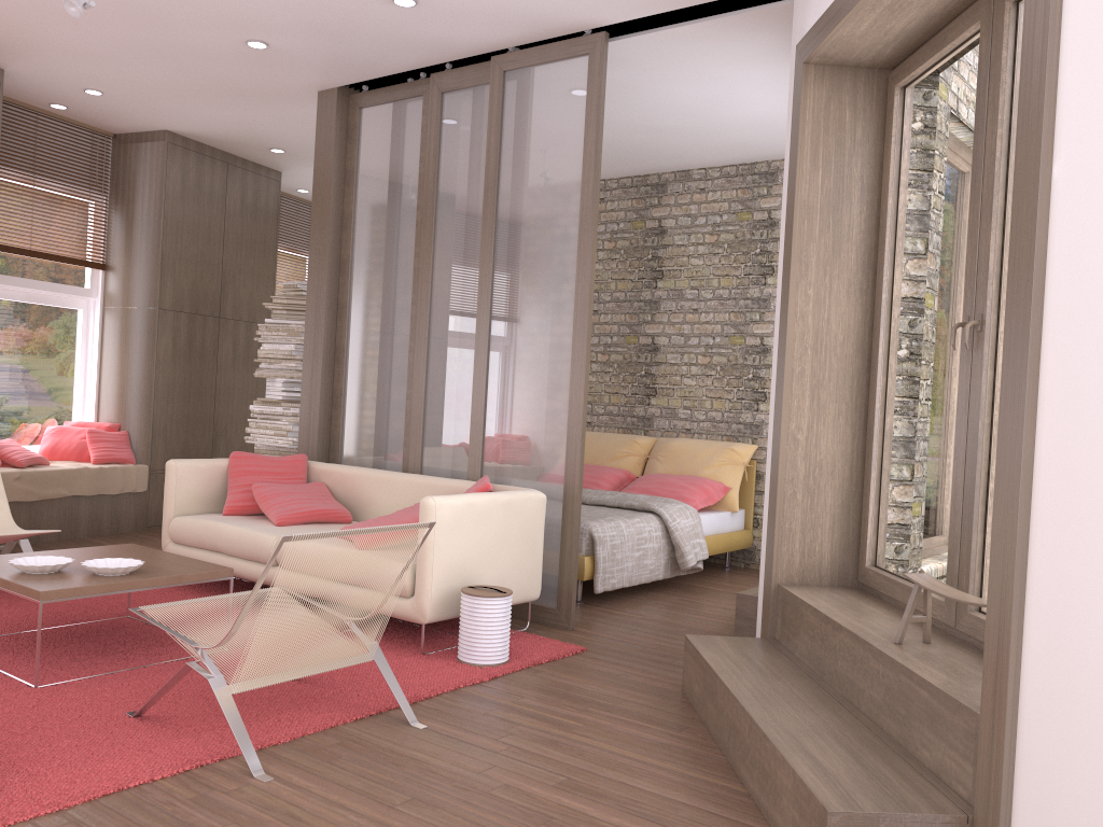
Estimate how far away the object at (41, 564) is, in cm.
400.7
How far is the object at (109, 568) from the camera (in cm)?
405.0
